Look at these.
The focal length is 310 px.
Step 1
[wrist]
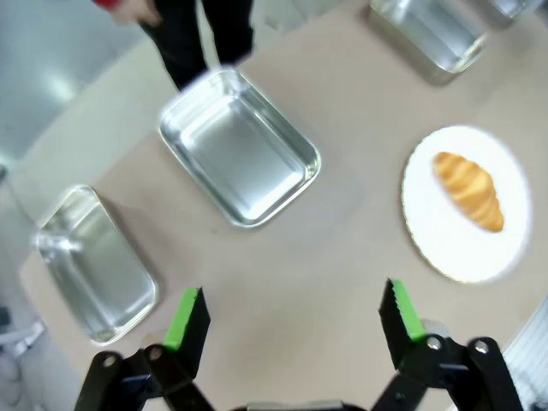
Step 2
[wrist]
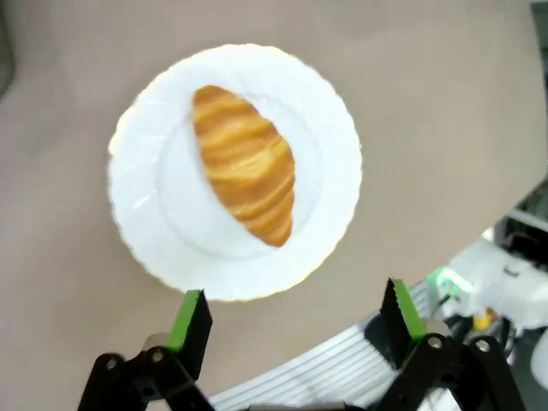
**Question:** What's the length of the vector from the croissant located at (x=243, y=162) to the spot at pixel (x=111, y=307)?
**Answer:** around 188 mm

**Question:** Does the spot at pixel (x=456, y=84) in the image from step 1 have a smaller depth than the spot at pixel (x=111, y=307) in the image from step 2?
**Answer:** nope

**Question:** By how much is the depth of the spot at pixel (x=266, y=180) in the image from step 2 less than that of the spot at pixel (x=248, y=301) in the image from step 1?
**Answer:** 144 mm

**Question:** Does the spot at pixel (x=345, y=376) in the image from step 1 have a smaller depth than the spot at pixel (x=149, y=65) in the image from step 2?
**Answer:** nope

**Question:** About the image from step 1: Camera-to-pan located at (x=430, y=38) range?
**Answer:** around 419 mm

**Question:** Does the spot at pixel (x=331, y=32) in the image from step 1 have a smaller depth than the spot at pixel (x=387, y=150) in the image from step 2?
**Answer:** nope

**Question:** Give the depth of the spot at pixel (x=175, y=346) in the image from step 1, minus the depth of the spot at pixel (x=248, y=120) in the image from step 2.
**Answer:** -121 mm

